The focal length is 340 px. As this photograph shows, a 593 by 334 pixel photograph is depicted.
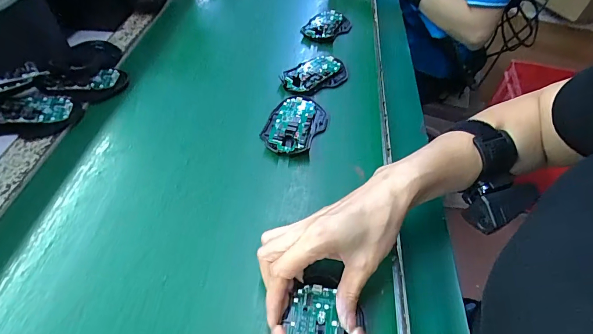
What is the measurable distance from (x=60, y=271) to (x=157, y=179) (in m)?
0.125

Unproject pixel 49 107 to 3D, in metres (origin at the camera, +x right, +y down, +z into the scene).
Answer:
(-0.307, -0.073, 0.421)

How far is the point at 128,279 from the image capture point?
310mm

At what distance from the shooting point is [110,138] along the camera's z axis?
409 millimetres

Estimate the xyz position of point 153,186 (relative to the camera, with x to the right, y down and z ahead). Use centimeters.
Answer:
(-15.9, 2.2, 37.7)

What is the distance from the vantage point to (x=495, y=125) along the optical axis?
31.6cm

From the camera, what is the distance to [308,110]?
45.7 centimetres

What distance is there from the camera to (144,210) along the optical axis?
354mm

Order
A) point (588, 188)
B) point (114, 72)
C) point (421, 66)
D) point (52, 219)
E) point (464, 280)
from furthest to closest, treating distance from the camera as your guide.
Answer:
point (421, 66)
point (464, 280)
point (114, 72)
point (52, 219)
point (588, 188)

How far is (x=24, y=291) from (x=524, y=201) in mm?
451

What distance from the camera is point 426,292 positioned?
31.5cm

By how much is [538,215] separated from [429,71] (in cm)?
76.3

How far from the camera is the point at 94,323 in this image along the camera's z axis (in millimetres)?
284

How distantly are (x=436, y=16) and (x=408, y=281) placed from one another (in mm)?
638

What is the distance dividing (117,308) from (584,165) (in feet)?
1.206

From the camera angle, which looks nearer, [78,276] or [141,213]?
[78,276]

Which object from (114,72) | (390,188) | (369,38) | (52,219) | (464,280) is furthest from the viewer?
(369,38)

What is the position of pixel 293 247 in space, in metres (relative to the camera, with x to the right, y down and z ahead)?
(-0.003, 0.064, 0.269)

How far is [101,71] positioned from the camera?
1.550 ft

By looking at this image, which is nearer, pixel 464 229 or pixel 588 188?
pixel 588 188

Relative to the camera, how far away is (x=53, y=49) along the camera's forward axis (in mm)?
488

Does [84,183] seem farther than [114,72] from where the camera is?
No

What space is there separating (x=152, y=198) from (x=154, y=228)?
1.57 inches
